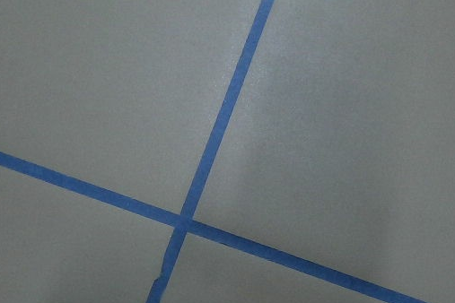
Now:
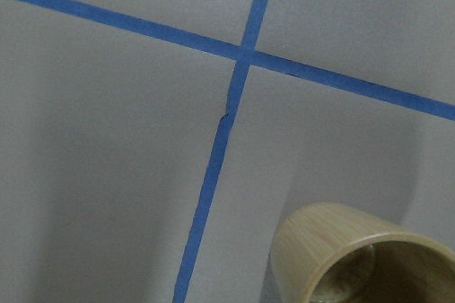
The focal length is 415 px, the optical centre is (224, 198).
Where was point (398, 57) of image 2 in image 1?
[322, 236]
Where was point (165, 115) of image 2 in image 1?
[100, 273]
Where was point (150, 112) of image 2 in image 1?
[86, 269]
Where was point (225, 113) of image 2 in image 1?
[159, 275]
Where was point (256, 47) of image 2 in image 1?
[193, 217]
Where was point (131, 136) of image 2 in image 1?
[63, 292]
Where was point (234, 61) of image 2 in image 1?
[172, 228]
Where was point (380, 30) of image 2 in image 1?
[305, 211]
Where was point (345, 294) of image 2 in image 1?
out of view
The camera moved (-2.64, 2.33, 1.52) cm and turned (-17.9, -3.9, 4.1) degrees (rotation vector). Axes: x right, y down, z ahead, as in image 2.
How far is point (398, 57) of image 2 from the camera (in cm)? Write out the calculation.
In image 1: (322, 236)
Lens distortion: small
Without the rotation = (322, 236) rotated by (17.9, 3.9, -4.1) degrees = (353, 96)
Shift in x = 353 − 398 = -45 px
Pixels from centre = 353 − 224 = 129 px
Depth = (focal length × move right − pixels from centre × move ahead) / shift = (415 × (-2.64) − 129 × 1.52) / (-45) = (-1095.6 − 196.08) / (-45) = -1291.68 / (-45) = 28.7 cm
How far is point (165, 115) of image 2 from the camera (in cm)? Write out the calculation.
In image 1: (100, 273)
Lens distortion: small
Without the rotation = (100, 273) rotated by (17.9, 3.9, -4.1) degrees = (132, 150)
Shift in y = 150 − 115 = 35 px
Pixels from centre = 150 − 198 = -48 px
Depth = (focal length × move down − pixels from centre × move ahead) / shift = (415 × 2.33 − (-48) × 1.52) / 35 = (966.95 − (-72.96)) / 35 = 1039.91 / 35 = 29.7 cm
